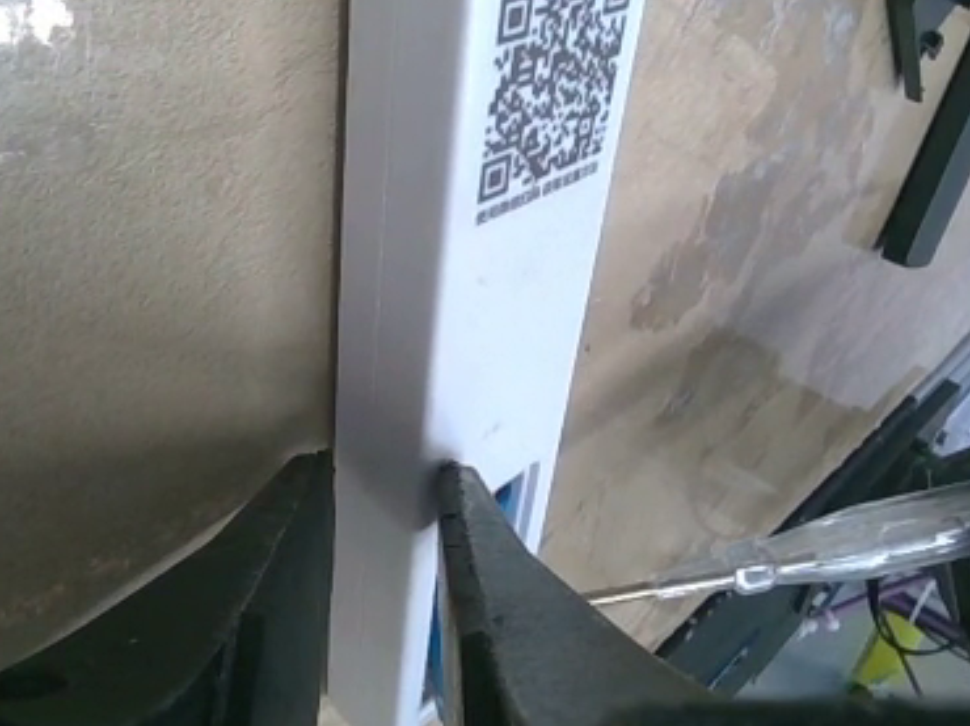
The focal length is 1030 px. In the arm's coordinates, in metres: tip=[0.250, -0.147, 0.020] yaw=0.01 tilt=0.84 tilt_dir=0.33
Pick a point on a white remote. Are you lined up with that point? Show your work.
White remote: pixel (502, 252)
Going straight down, the gripper lands at: (382, 478)
Error right in the picture: about 0.013 m
Error up in the picture: about 0.036 m
Picture right, in the arm's axes = (cos(yaw), sin(yaw)) = (cos(0.01), sin(0.01)) = (1.000, 0.010)
Picture up, in the arm's axes = (-sin(yaw), cos(yaw)) = (-0.010, 1.000)
Move = error right * picture right + error up * picture up = 0.013 * (1.000, 0.010) + 0.036 * (-0.010, 1.000) = (0.013, 0.036) m
Target = tip + move = (0.250, -0.147) + (0.013, 0.036) = (0.263, -0.111) m
Length of the move = sqrt(0.013^2 + 0.036^2) = 0.038 m
Lined up (within 0.02 m)? 0.038 >= 0.02, so no
